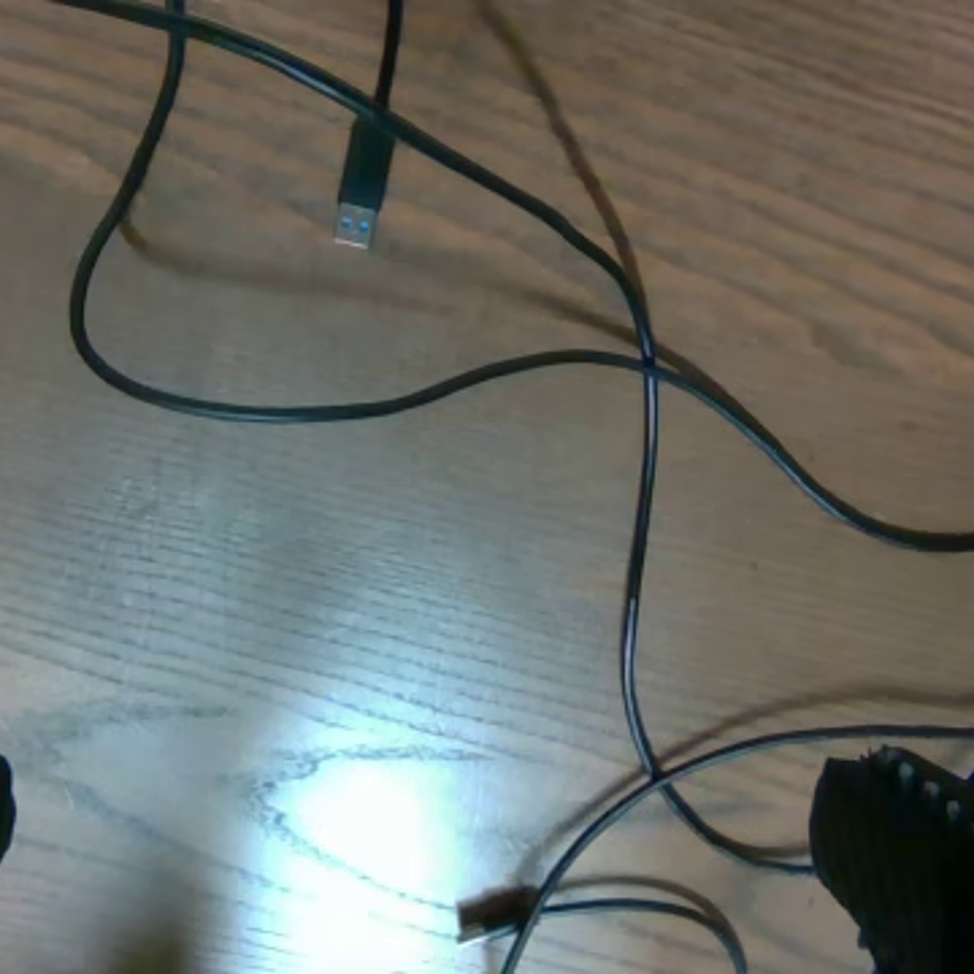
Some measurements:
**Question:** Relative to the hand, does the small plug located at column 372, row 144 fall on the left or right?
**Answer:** left

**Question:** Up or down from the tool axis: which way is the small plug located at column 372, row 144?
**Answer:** up

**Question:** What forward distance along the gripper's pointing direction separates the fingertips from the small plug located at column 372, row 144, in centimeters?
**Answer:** 24.7 cm

